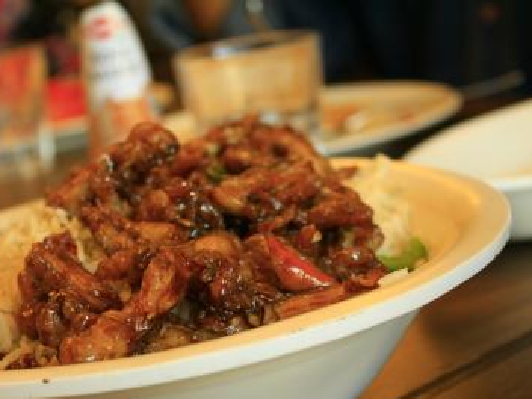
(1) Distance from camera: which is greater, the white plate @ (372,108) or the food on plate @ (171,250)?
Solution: white plate
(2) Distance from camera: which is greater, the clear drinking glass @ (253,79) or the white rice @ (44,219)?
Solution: clear drinking glass
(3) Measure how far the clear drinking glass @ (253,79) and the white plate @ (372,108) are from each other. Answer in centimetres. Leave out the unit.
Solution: 13.8
